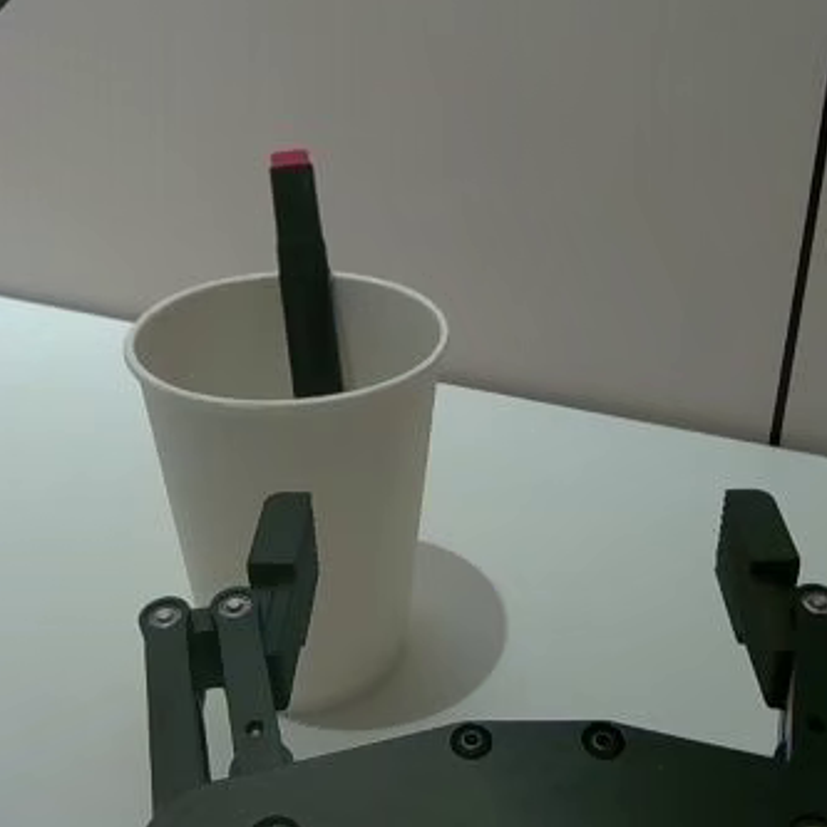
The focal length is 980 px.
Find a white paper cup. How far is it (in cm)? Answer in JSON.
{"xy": [239, 443], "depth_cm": 24.0}
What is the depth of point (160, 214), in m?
0.517
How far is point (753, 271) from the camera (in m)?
0.420
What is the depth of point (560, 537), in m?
0.376
